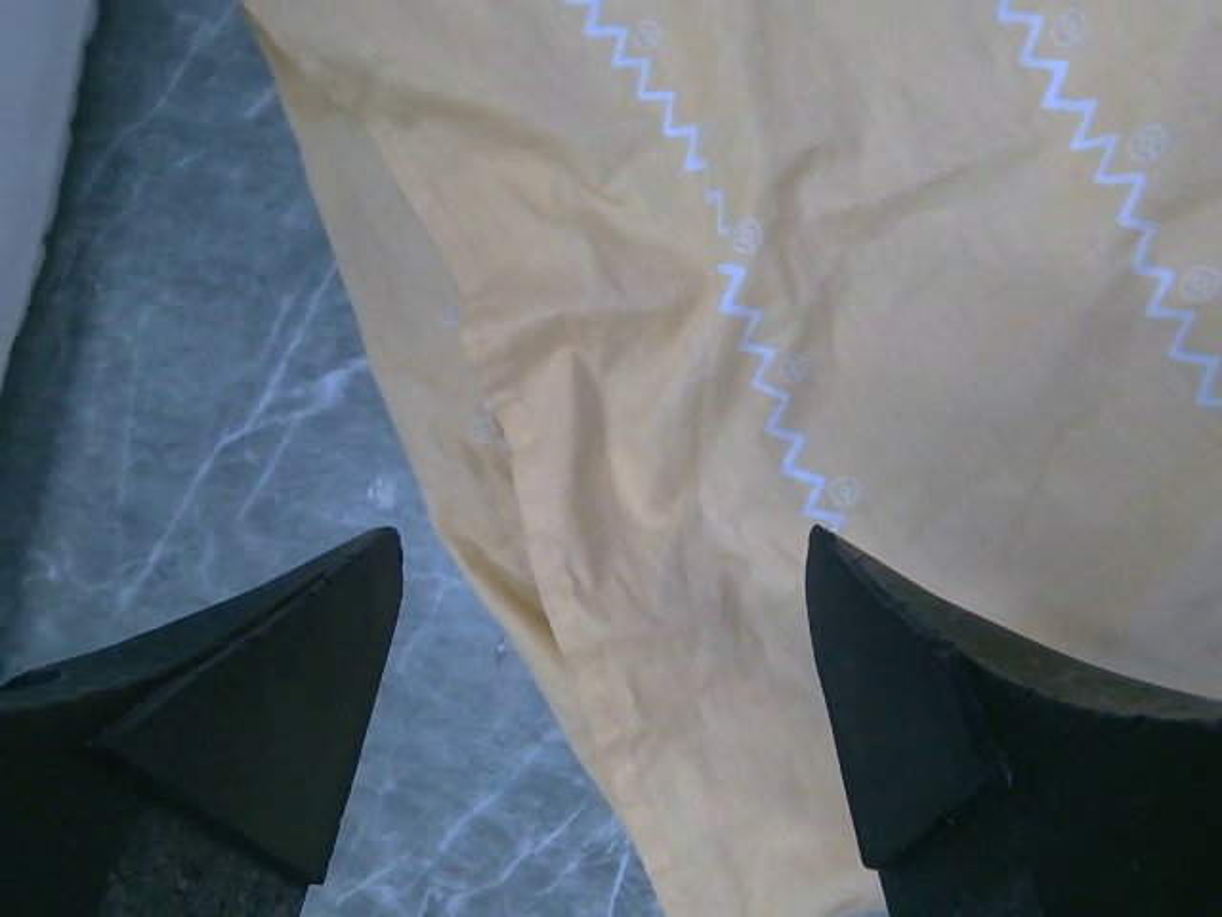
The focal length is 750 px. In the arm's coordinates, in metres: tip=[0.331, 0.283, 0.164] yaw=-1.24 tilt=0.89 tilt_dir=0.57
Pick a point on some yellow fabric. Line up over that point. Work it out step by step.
Yellow fabric: pixel (770, 268)
Going straight down, the gripper lands at: (718, 496)
Offset right in the picture: about 0.019 m
Offset up in the picture: about 0.084 m
Picture right, in the arm's axes = (cos(yaw), sin(yaw)) = (cos(-1.24), sin(-1.24)) = (0.325, -0.946)
Picture up, in the arm's axes = (-sin(yaw), cos(yaw)) = (0.946, 0.325)
Move = offset right * picture right + offset up * picture up = 0.019 * (0.325, -0.946) + 0.084 * (0.946, 0.325) = (0.086, 0.009) m
New position = tip + move = (0.331, 0.283) + (0.086, 0.009) = (0.417, 0.292) m
Length of the move = sqrt(0.086^2 + 0.009^2) = 0.086 m
Lined up to begin with (within 0.02 m)? 0.086 >= 0.02, so no
